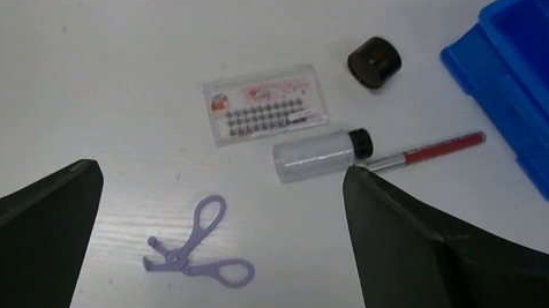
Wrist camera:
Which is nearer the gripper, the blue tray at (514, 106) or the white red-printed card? white red-printed card
